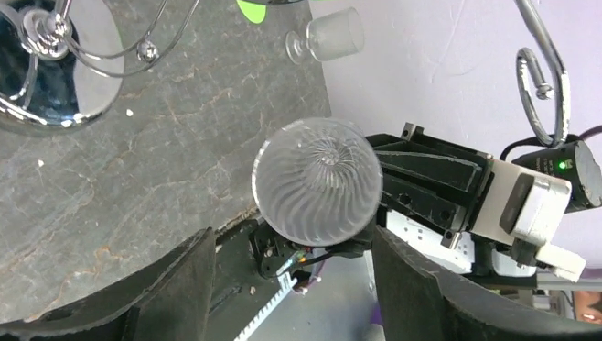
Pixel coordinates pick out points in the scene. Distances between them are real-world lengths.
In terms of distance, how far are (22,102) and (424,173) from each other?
0.299m

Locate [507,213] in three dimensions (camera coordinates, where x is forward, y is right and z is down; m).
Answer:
(0.283, 0.148, 0.031)

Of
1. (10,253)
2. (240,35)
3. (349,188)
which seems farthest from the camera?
(240,35)

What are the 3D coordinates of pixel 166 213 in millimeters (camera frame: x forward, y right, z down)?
(406, -138, 44)

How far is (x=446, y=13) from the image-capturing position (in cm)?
70.2

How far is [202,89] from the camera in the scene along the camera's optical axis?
1.552 ft

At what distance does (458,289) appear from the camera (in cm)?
8.8

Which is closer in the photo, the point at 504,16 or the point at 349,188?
the point at 349,188

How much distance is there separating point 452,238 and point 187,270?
0.254 meters

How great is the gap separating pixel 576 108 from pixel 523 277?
0.296m

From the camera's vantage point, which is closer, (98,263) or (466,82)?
(98,263)

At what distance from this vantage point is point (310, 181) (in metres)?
0.170

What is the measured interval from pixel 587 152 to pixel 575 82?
39.7cm

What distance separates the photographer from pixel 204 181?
0.460 metres

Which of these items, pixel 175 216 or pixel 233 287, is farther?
pixel 233 287

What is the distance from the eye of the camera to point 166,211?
1.329ft

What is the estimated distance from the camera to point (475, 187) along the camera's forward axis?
0.295m

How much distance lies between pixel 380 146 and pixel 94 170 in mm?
253

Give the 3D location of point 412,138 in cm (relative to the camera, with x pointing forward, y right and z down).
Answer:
(35.8, 10.0, -2.8)

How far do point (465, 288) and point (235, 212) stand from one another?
0.431 metres

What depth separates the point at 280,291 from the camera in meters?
0.564

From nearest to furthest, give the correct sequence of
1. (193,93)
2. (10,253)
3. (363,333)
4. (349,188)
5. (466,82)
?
1. (349,188)
2. (10,253)
3. (193,93)
4. (466,82)
5. (363,333)

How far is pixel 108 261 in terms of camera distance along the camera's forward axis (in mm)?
343
